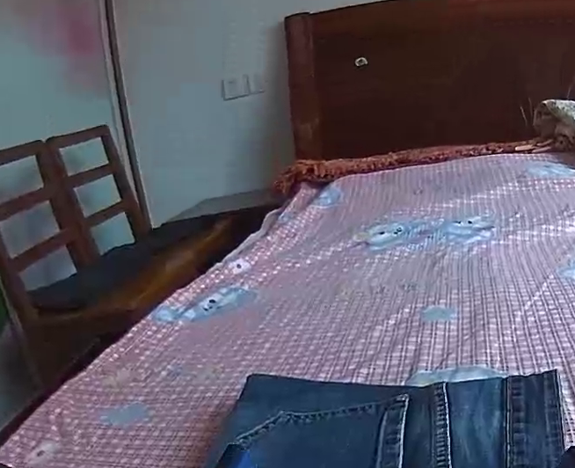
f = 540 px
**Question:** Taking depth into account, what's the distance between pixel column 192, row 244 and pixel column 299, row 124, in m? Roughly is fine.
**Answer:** 0.65 metres

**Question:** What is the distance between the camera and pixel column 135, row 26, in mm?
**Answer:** 2231 millimetres

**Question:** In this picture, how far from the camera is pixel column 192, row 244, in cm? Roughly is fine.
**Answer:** 158 centimetres

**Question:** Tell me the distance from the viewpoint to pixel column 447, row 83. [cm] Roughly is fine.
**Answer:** 184 centimetres

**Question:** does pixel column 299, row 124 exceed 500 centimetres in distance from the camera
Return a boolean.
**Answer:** false

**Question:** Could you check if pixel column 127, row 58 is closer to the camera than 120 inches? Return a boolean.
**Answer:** true

